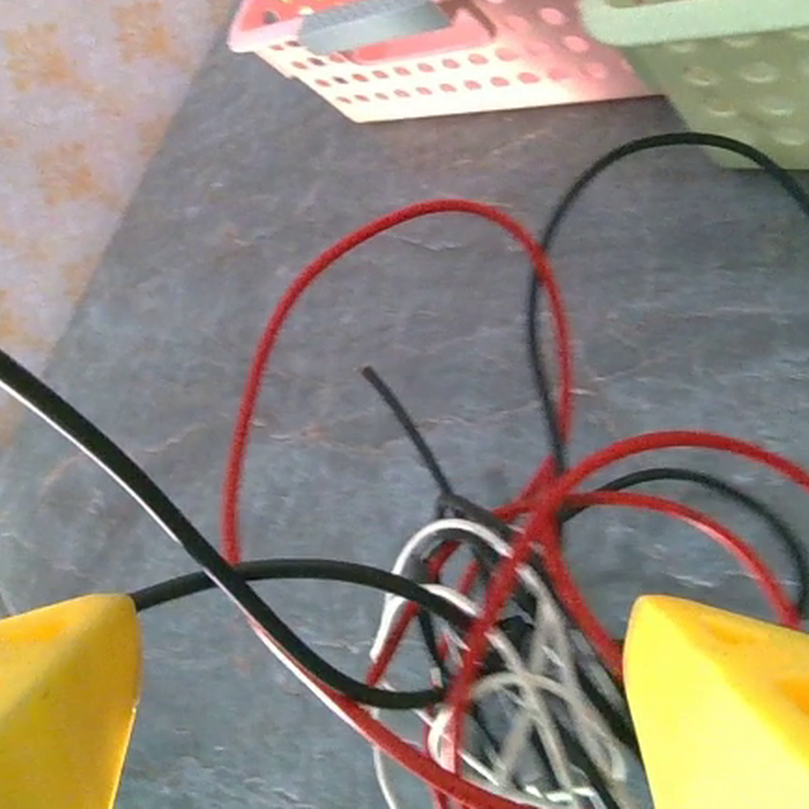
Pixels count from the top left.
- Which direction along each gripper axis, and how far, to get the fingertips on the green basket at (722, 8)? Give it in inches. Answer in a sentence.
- Move 3 inches right, 3 inches up and 4 inches forward.
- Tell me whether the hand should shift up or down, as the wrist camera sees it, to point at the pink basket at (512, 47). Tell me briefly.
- Up, toward the pink basket at (512, 47).
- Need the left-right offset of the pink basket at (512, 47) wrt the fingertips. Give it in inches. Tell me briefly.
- 2 inches right, more or less.
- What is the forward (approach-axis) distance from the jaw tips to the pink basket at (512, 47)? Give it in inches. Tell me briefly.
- 9 inches in the pointing direction.
